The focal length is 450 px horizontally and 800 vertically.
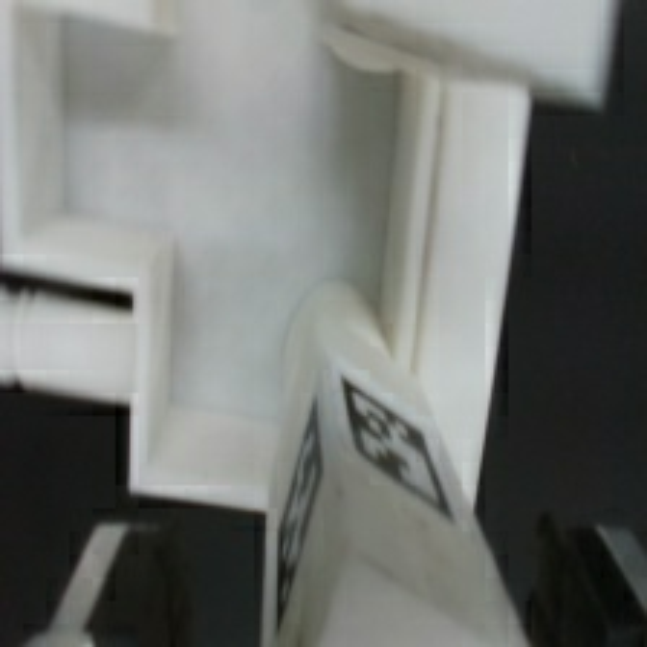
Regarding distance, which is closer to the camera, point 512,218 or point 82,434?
point 512,218

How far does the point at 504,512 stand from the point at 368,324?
0.07 metres

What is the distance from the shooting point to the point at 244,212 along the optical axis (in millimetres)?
142

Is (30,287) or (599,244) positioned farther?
(599,244)

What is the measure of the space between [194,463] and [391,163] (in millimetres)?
78

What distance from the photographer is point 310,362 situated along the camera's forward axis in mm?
109

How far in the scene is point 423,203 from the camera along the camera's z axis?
120 mm

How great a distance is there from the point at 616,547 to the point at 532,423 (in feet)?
0.30

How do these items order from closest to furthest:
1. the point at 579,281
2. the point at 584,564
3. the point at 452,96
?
1. the point at 584,564
2. the point at 452,96
3. the point at 579,281

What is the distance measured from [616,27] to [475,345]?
76mm

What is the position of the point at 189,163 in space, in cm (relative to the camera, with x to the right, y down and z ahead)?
(-4.2, -2.6, 13.8)

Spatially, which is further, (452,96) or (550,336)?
(550,336)

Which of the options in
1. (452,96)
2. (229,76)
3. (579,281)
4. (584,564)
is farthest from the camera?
(579,281)

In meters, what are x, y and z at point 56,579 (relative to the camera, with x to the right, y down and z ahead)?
(-0.092, 0.050, 0.156)

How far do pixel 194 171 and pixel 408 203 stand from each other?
0.07m

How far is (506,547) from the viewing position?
0.17 metres

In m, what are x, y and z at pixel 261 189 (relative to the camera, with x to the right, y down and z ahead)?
(-0.021, -0.023, 0.141)

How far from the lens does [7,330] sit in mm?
125

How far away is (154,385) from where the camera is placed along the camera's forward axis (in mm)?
130

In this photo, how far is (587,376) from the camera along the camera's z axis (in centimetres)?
16.1

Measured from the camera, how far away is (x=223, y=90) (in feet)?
0.45

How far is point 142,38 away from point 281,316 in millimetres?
61

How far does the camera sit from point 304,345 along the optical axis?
126mm
